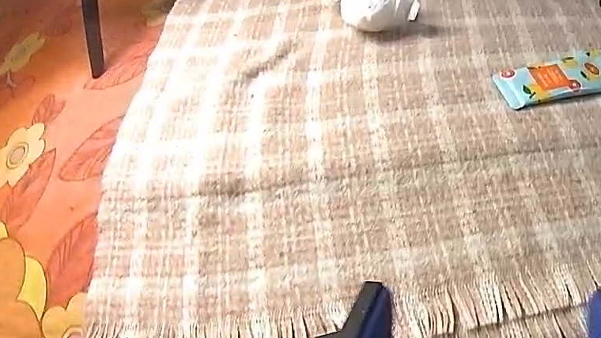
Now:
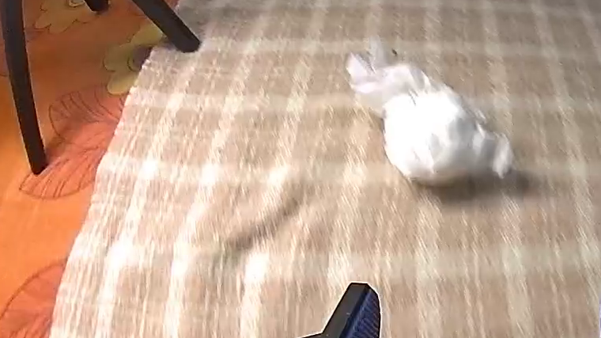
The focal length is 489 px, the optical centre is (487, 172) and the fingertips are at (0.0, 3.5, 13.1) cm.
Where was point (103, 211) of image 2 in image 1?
[154, 78]
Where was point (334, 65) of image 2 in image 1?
out of view
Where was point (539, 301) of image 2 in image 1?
[443, 84]
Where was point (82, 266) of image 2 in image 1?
[140, 107]
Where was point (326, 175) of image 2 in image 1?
[305, 37]
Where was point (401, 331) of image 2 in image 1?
[353, 102]
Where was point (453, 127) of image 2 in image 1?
out of view
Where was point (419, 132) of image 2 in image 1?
[362, 2]
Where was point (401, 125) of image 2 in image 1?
[350, 1]
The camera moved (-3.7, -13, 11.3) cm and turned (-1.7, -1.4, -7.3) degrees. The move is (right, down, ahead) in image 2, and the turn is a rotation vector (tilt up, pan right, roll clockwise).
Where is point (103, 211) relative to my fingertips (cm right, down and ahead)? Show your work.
Match in image 1: (154, 78)
Lens distortion: too large to triangulate
Estimated depth ~ 18.9 cm
Right of the camera ~ -19.3 cm
Down from the camera ~ 2.0 cm
From the fingertips = (right, down, depth) - fingertips = (-19.3, 2.0, 18.9) - (0.0, 3.5, 13.1) = (-19.3, -1.5, 5.8) cm
Between the fingers? no
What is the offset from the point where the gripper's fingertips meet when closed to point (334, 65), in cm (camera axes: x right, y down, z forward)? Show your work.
Match in image 1: out of view, so can't triangulate
Estimated depth ~ 27.2 cm
Right of the camera ~ -9.0 cm
Down from the camera ~ -6.3 cm
From the fingertips = (right, down, depth) - fingertips = (-9.0, -6.3, 27.2) - (0.0, 3.5, 13.1) = (-9.0, -9.8, 14.1) cm
Between the fingers? no
